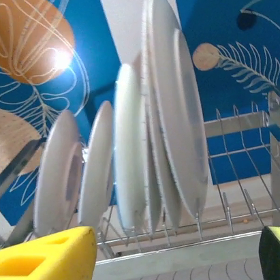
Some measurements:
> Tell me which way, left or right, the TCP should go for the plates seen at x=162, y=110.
left
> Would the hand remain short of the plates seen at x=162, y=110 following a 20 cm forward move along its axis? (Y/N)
N
